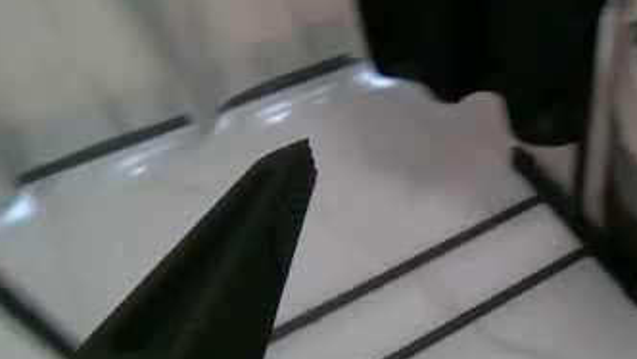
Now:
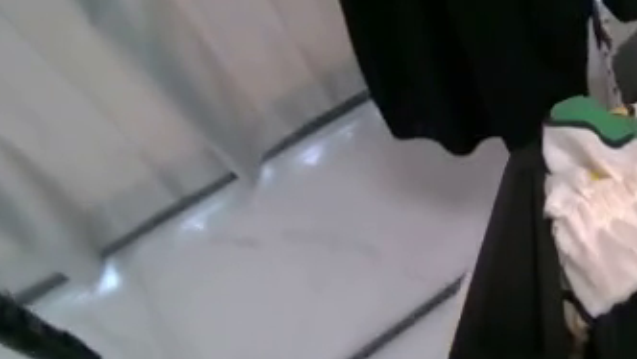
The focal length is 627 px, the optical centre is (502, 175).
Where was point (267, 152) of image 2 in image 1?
[228, 101]
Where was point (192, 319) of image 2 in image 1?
[109, 263]
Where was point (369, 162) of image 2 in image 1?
[338, 127]
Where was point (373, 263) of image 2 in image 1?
[325, 230]
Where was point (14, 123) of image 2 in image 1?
out of view
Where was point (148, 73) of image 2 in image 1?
out of view
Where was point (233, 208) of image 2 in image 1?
[178, 154]
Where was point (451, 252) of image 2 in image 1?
[415, 229]
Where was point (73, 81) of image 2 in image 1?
out of view
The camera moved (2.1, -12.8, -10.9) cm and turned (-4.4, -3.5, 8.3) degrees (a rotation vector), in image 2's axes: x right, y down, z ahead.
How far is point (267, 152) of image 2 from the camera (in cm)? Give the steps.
In image 1: (228, 101)
Lens distortion: small
Without the rotation = (228, 101) rotated by (4.4, 3.5, -8.3) degrees = (259, 91)
Shift in y = 91 - 152 = -61 px
Pixels from centre = 91 - 175 = -84 px
Depth = (focal length · move down - pixels from centre · move ahead) / shift = (627 · (-12.8) - (-84) · (-10.9)) / (-61) = (-8025.6 - 915.6) / (-61) = -8941.2 / (-61) = 146.6 cm
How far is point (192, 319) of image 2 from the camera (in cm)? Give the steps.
In image 1: (109, 263)
Lens distortion: small
Without the rotation = (109, 263) rotated by (4.4, 3.5, -8.3) degrees = (177, 263)
Shift in y = 263 - 319 = -56 px
Pixels from centre = 263 - 175 = 88 px
Depth = (focal length · move down - pixels from centre · move ahead) / shift = (627 · (-12.8) - 88 · (-10.9)) / (-56) = (-8025.6 - (-959.2)) / (-56) = -7066.4 / (-56) = 126.2 cm
